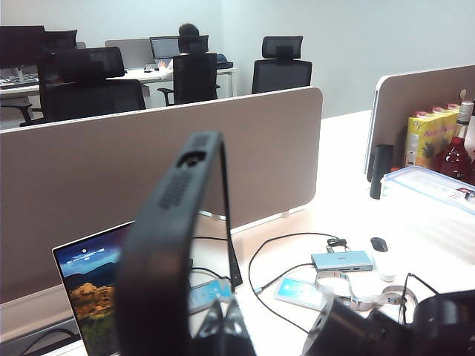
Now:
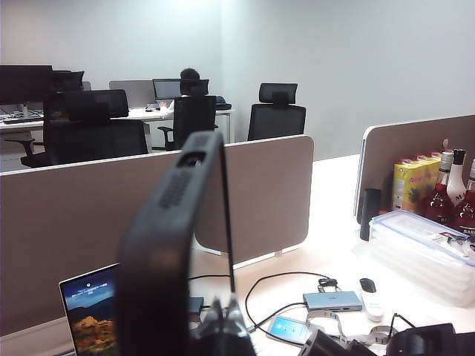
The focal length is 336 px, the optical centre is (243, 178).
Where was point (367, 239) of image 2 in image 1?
[377, 197]
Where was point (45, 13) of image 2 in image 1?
out of view
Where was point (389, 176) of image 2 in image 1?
[402, 130]
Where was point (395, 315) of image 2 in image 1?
[409, 275]
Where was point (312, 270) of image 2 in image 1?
[321, 230]
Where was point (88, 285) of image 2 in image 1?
[84, 251]
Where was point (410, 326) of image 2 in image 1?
[426, 287]
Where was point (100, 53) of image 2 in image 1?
[93, 10]
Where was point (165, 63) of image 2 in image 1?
[162, 19]
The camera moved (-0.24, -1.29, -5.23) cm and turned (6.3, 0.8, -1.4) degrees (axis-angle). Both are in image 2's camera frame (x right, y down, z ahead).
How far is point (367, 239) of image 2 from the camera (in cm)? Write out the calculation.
In image 1: (377, 197)
Lens distortion: small
Corrected for the turn = (377, 197) rotated by (-6.3, -0.8, 1.4) degrees = (372, 237)
Shift in x = 372 - 367 = 5 px, too small to triangulate
Estimated depth: about 106.9 cm
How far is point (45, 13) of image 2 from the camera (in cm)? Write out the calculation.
In image 1: out of view, so can't triangulate
Estimated depth: about 380.5 cm
